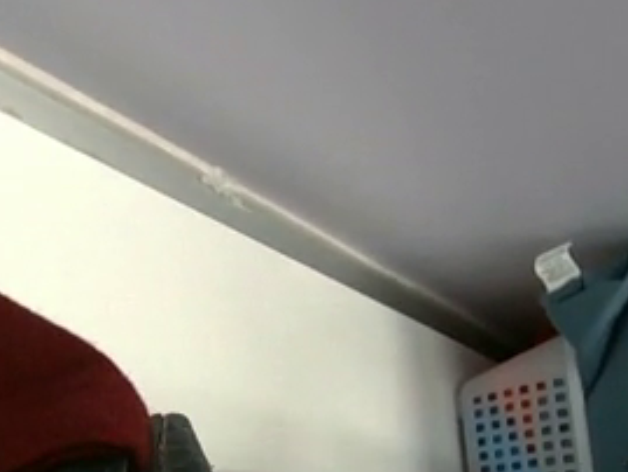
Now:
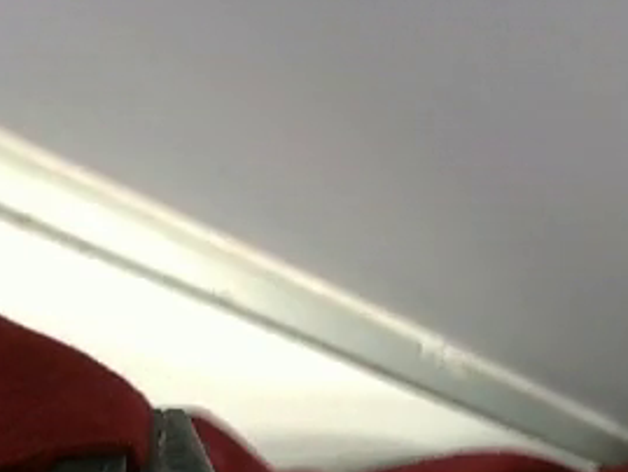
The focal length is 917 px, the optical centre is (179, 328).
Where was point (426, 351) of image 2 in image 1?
[205, 180]
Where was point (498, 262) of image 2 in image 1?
[265, 70]
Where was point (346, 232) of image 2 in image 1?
[123, 40]
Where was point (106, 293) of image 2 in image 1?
out of view
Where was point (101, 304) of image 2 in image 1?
out of view
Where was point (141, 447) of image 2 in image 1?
on the gripper
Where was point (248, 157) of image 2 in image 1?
out of view
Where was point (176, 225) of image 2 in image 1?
out of view
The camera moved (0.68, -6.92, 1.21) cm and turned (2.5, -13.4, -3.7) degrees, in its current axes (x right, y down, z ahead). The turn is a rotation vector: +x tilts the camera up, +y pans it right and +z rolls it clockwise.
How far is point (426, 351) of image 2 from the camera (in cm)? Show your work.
Same point in image 1: (205, 180)
Lens distortion: small
With the camera's turn undone = (205, 180) rotated by (-2.5, 13.4, 3.7) degrees = (433, 226)
Disparity in y = 226 - 351 = -125 px
Pixels from centre = 226 - 328 = -102 px
Depth = (focal length * move down - pixels from centre * move ahead) / disparity = (917 * (-6.92) - (-102) * 1.21) / (-125) = (-6345.64 - (-123.42)) / (-125) = -6222.22 / (-125) = 49.8 cm
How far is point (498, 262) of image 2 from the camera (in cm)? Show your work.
Same point in image 1: (265, 70)
Lens distortion: small
With the camera's turn undone = (265, 70) rotated by (-2.5, 13.4, 3.7) degrees = (504, 114)
Disparity in y = 114 - 262 = -148 px
Pixels from centre = 114 - 328 = -214 px
Depth = (focal length * move down - pixels from centre * move ahead) / disparity = (917 * (-6.92) - (-214) * 1.21) / (-148) = (-6345.64 - (-258.94)) / (-148) = -6086.7 / (-148) = 41.1 cm
